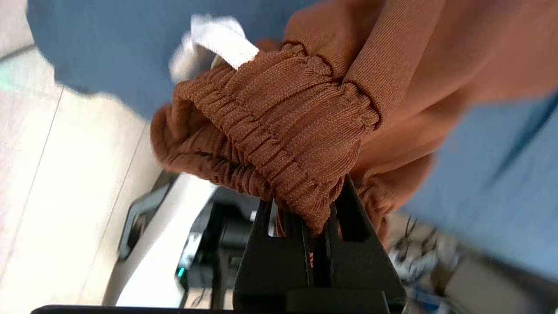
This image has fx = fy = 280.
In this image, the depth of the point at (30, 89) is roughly 695 mm.
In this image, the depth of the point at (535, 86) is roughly 322 mm.
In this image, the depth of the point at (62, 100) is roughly 728 mm.
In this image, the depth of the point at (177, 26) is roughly 232 mm.
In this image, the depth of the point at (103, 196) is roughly 844 mm.
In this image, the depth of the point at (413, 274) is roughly 1319 mm.
